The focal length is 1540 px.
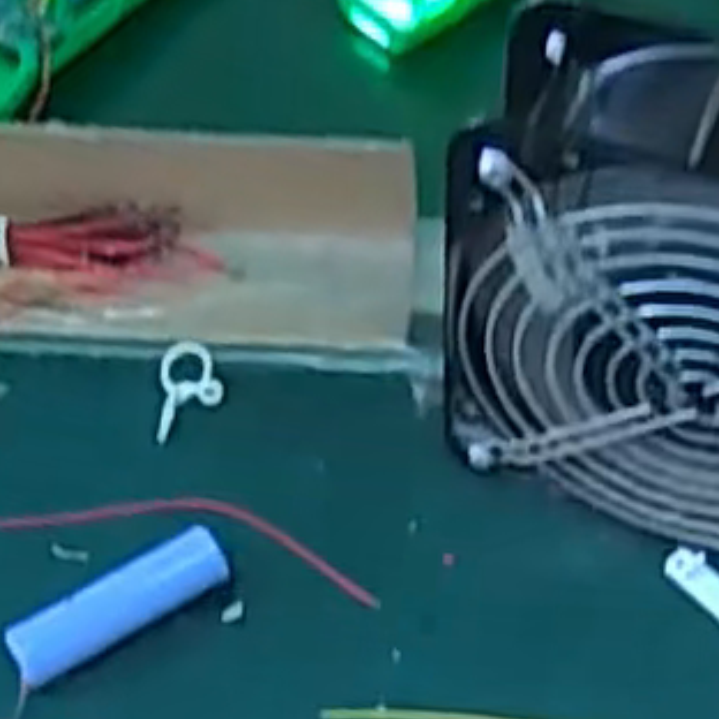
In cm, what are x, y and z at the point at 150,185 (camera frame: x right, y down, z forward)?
(-7.0, -5.8, 53.7)

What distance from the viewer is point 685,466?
0.437m

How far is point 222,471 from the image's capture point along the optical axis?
1.631ft

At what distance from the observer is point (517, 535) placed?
0.474 metres

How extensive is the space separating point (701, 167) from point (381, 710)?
18.2 cm

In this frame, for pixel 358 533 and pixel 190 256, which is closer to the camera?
pixel 358 533

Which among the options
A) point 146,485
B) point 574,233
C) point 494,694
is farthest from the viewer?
point 146,485

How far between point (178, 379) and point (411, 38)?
0.634ft

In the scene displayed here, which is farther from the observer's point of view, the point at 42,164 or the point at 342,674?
the point at 42,164

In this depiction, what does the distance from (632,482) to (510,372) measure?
5.3 centimetres

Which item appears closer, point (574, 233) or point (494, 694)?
point (574, 233)

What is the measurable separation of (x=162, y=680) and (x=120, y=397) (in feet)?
0.345

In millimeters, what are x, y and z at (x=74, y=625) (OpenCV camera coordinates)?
(-83, 78, 451)

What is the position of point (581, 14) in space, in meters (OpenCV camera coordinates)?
(0.058, -0.088, 0.405)

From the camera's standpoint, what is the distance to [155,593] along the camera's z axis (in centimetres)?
45.7

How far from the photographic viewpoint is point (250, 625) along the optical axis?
46.2 centimetres

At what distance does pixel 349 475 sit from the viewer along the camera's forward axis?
0.494 metres

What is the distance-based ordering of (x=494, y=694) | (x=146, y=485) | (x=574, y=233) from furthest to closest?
(x=146, y=485) > (x=494, y=694) > (x=574, y=233)

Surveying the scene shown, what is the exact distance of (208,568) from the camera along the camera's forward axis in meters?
0.462

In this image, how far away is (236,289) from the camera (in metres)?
0.538

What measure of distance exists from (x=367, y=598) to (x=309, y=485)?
0.155 ft

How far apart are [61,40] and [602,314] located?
0.967 feet

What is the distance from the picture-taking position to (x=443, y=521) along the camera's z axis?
0.479 meters
